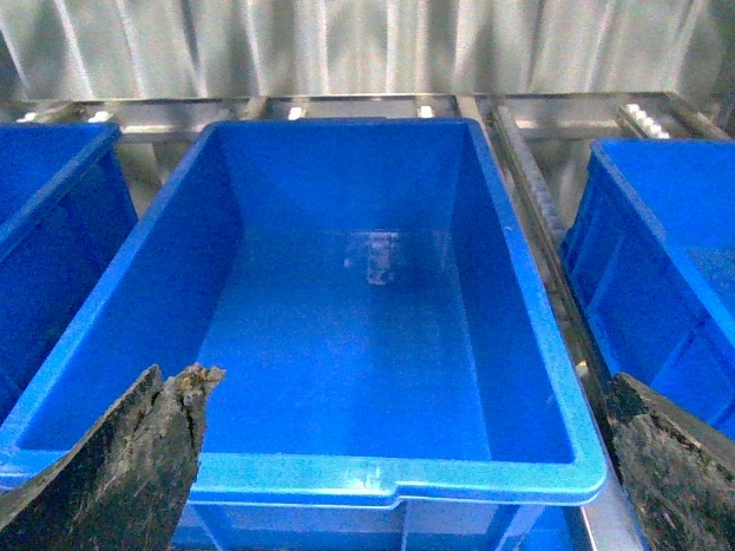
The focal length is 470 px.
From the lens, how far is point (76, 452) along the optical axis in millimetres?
72

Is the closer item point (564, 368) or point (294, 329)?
point (564, 368)

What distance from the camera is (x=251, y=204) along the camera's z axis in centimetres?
70.7

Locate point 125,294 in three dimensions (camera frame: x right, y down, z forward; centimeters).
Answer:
(-20.3, 1.6, 39.2)

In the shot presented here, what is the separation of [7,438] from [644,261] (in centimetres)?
52.4

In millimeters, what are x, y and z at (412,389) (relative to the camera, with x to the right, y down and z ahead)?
(48, 122, 501)

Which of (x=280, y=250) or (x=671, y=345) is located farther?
(x=280, y=250)

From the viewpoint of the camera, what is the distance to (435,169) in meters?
0.671

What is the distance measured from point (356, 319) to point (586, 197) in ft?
1.057

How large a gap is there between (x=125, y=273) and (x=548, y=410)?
346mm

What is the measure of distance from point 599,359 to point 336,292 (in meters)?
0.322

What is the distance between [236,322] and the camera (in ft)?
1.903

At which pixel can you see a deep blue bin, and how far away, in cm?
(379, 472), 24.4 cm

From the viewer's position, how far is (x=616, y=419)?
0.321ft

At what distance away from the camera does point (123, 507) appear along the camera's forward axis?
0.241 ft

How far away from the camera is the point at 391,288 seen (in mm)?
629

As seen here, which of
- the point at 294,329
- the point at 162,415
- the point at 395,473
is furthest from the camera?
the point at 294,329

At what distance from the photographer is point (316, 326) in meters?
0.575
